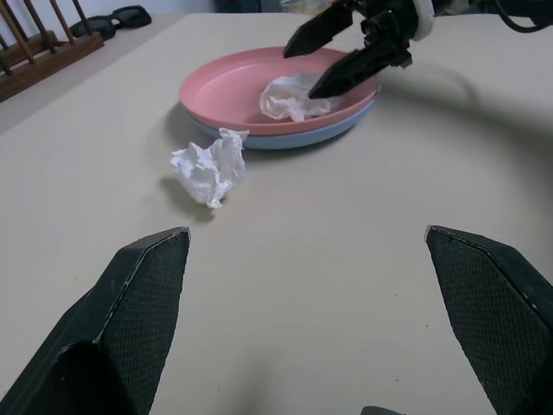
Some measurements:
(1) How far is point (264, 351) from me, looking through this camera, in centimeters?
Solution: About 17.0 centimeters from the camera.
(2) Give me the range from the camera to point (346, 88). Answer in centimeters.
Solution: Roughly 29.3 centimeters from the viewpoint.
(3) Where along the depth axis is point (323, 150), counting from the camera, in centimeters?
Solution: Close to 28.8 centimeters.
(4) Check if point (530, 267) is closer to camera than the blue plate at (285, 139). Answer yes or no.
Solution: Yes
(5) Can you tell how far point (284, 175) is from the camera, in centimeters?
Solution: Roughly 27.0 centimeters.
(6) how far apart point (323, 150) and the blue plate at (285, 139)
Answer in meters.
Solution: Straight line: 0.034 meters.
